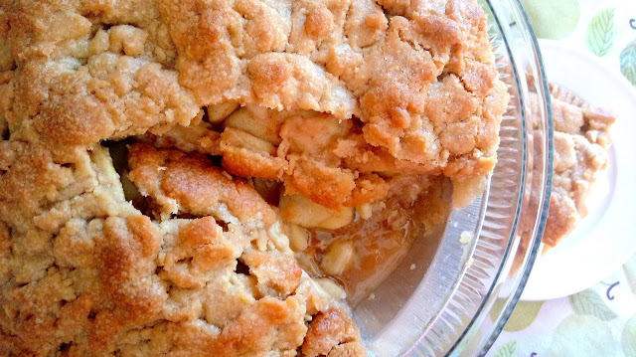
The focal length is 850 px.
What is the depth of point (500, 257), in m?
0.391
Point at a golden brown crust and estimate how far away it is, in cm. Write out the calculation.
Pixel: (574, 158)
Endpoints: (556, 244), (582, 98)
Apparent size = sqrt((582 - 556)**2 + (244 - 98)**2) = 148 px
True size ~ 8.0 cm
Distance from the camera = focal length * true size / apparent size = 850 * 8.0 / 148 = 45.9 cm
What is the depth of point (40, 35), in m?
0.326
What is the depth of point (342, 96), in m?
0.337
